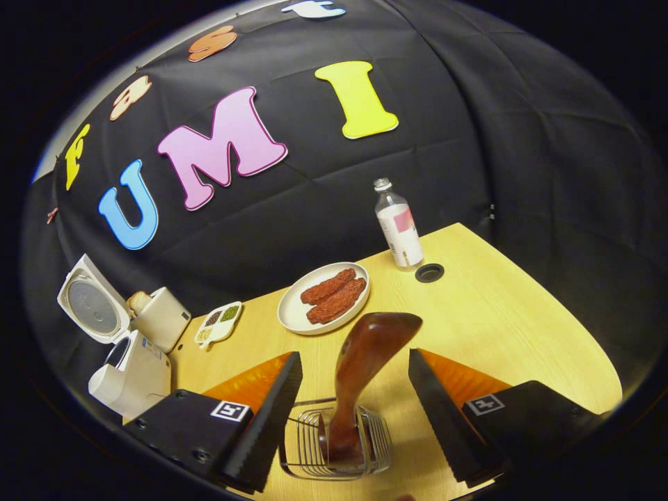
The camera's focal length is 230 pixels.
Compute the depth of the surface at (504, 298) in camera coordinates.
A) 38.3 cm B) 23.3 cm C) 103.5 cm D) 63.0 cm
B
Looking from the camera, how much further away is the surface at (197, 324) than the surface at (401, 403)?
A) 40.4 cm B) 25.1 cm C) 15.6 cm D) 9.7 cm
A
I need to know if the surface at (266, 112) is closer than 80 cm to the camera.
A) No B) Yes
B
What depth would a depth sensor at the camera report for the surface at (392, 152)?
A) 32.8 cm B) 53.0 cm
B
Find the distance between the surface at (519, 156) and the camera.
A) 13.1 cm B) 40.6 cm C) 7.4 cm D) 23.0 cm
B
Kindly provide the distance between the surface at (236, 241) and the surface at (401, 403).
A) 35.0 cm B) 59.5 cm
B
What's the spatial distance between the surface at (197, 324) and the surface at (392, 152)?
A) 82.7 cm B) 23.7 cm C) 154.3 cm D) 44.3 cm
A
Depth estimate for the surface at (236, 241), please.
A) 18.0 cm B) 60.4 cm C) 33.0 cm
B
